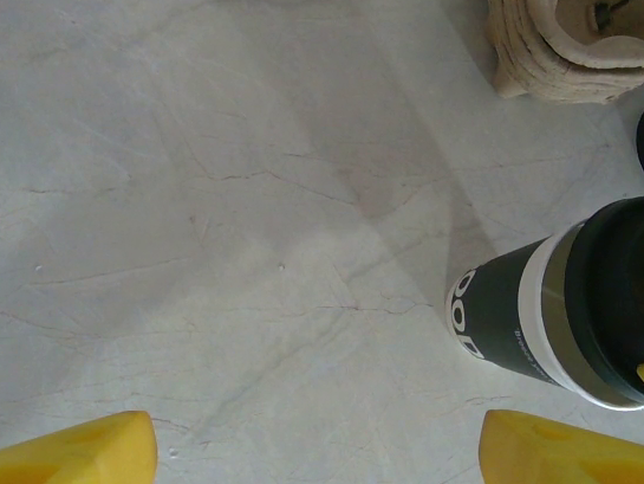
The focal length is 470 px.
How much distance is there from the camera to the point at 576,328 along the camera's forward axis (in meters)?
0.189

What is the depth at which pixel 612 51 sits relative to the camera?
0.866 ft

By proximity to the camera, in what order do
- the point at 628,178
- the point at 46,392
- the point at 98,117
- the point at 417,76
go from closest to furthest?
the point at 46,392, the point at 98,117, the point at 417,76, the point at 628,178

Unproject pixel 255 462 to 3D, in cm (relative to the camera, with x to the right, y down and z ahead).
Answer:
(-3.9, 12.9, 26.5)

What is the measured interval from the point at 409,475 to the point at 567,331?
0.491 ft

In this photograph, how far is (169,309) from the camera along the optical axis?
0.880ft

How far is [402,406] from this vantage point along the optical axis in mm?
290

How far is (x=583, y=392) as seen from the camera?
0.196 meters

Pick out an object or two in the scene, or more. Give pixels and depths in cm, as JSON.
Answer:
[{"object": "takeout coffee", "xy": [534, 318], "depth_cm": 20.3}]

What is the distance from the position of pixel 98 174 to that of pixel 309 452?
207 millimetres

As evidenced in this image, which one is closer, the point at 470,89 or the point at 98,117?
the point at 98,117

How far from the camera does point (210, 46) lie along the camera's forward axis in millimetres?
300

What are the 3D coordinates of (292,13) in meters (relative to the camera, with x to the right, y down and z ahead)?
(-0.020, -0.153, 0.317)

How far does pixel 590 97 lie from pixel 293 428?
10.98 inches

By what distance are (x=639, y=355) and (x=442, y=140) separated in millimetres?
192

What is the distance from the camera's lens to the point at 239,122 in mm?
296

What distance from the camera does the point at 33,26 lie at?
0.277m

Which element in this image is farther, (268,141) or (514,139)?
(514,139)
